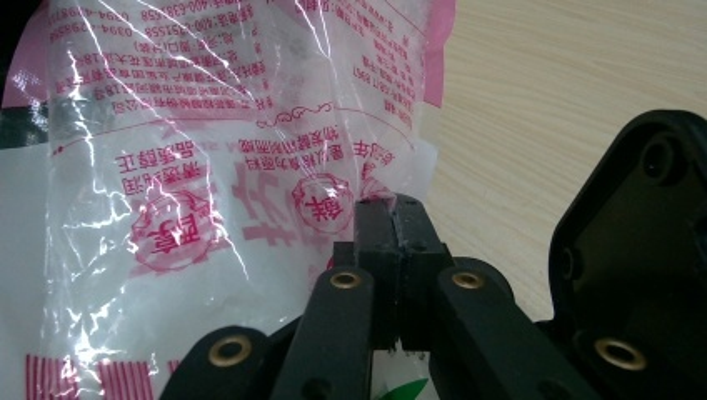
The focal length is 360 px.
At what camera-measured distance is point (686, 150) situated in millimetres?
66

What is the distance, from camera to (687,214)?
67 millimetres

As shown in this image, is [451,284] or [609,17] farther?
[609,17]

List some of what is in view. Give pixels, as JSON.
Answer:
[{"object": "bag", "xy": [207, 167]}]

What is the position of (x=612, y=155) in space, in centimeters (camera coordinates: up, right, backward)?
(1.0, 6.1, -8.5)

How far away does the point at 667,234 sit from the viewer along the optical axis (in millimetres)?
73

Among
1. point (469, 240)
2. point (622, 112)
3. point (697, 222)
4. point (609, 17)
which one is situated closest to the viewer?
point (697, 222)

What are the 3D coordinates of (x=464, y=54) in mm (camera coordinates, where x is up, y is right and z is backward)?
(142, 108, -351)

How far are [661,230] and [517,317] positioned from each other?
1.61 inches

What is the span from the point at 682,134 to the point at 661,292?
0.034 m

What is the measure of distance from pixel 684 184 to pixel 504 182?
0.195 m

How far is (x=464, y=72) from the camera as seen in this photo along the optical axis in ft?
1.099

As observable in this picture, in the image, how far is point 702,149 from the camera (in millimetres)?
62

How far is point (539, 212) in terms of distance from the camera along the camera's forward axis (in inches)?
9.34

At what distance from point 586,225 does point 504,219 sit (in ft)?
0.472

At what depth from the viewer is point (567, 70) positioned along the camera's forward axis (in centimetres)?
30.8

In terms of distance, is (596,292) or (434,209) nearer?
(596,292)

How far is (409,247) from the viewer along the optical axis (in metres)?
0.083
